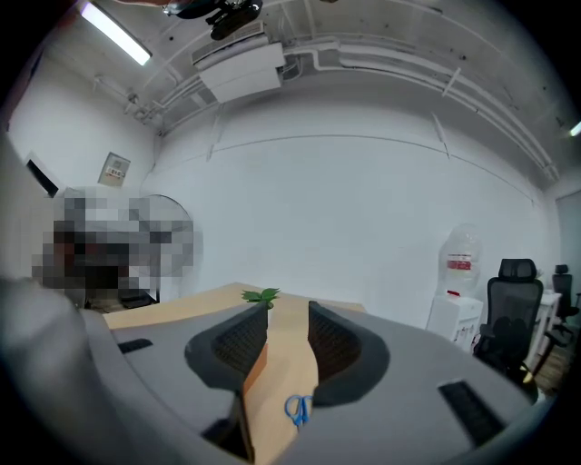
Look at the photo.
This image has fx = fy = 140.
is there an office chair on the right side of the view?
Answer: yes, a black one
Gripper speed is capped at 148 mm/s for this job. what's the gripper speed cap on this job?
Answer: The gripper speed is capped at 148 mm/s.
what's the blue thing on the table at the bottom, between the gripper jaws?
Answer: a pair of scissors
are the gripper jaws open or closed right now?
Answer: open
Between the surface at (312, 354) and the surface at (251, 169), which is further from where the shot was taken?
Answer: the surface at (251, 169)
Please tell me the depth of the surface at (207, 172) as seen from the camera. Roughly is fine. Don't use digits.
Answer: one hundred thirty-two centimetres
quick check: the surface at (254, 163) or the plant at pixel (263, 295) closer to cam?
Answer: the plant at pixel (263, 295)
